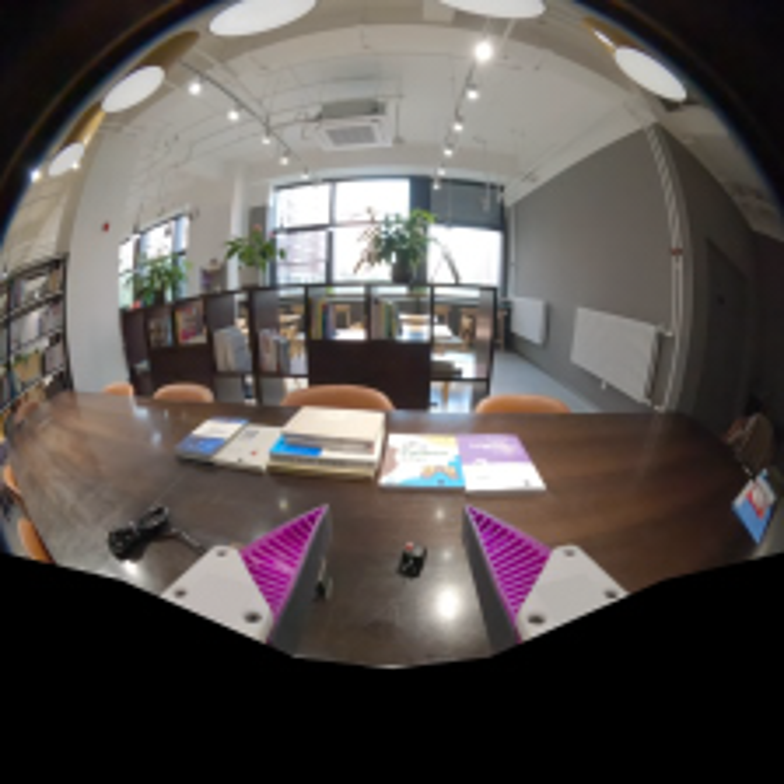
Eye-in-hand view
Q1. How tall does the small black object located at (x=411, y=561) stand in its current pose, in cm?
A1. 3.9 cm

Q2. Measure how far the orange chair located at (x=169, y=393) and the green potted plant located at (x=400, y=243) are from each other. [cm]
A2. 159.1 cm

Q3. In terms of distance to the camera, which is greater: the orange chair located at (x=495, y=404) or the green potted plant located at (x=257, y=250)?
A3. the green potted plant

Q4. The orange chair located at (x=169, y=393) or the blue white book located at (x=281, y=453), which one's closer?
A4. the blue white book

